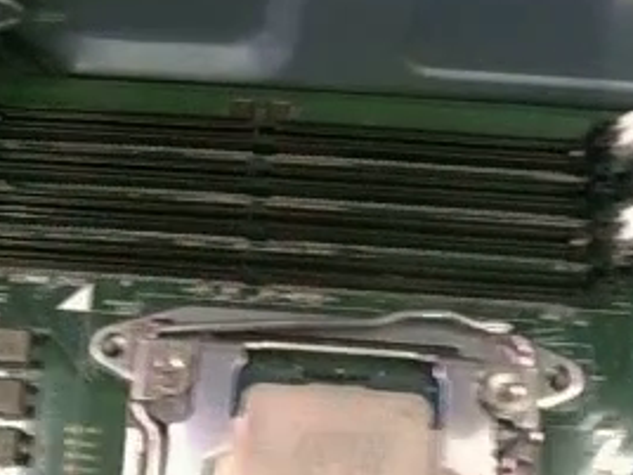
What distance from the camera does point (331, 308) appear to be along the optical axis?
202 mm

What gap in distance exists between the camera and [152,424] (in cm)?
18.6

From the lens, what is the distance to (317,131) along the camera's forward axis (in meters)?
0.21

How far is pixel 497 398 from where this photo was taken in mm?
193

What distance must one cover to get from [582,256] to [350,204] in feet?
0.17

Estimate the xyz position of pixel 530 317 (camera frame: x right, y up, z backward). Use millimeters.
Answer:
(45, -18, -206)

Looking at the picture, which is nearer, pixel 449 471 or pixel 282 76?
pixel 449 471

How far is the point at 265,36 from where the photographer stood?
0.677 feet

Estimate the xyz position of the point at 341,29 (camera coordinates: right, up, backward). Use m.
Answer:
(0.005, 0.042, -0.201)

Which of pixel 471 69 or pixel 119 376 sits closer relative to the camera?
pixel 119 376

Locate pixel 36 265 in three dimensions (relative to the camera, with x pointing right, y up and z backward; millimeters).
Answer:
(-60, -6, -197)

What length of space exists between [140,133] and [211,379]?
5.8 cm

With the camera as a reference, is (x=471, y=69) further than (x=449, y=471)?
Yes

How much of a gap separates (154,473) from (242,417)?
0.069 ft

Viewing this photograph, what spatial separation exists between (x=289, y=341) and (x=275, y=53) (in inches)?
2.51

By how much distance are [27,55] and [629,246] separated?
0.14 m

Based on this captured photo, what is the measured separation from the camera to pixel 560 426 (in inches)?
7.82

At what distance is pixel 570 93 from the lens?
220mm

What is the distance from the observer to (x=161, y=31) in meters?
0.21

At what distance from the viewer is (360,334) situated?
0.20 metres
